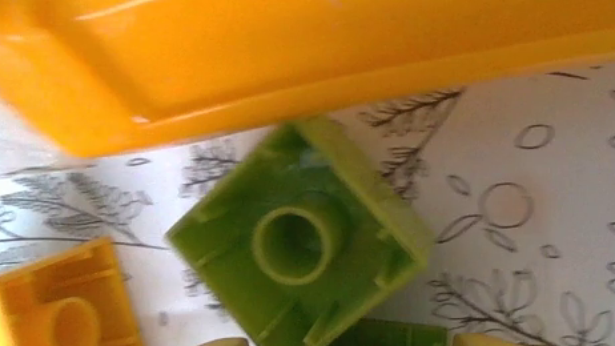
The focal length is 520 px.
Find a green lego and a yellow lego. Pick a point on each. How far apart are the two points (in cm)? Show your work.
Green lego: at (302, 241), depth ~ 9.3 cm
Yellow lego: at (17, 338), depth ~ 8.9 cm
Difference in the image plane ~ 5.2 cm
Depth difference = 9.3 - 8.9 = 0.4 cm
Distance = sqrt(difference in the image plane**2 + depth difference**2) = sqrt(5.2**2 + 0.4**2) = 5.2 cm
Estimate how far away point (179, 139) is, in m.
0.074
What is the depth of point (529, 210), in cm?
9.7
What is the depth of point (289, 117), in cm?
7.2
